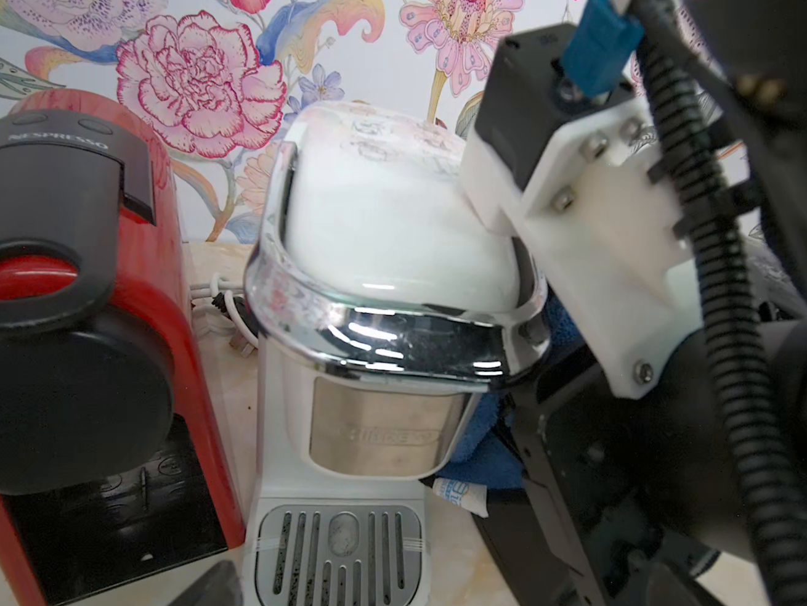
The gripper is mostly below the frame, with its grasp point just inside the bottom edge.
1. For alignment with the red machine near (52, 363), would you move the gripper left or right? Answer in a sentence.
Relative to the end effector, the red machine near (52, 363) falls on the left.
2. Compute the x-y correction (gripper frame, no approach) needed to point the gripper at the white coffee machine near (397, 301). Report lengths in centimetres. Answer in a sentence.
Aligning the claw with the white coffee machine near (397, 301) in the tool frame takes 1.3 centimetres left and 4.9 centimetres up.
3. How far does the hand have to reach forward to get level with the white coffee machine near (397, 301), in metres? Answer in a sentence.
Depth-wise, along the approach, the white coffee machine near (397, 301) lies in front of the fingers by 0.042 metres.
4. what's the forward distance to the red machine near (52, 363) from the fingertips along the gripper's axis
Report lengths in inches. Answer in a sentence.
Looking down the gripper's axis, the fingertips are behind the red machine near (52, 363) by 1.9 inches.
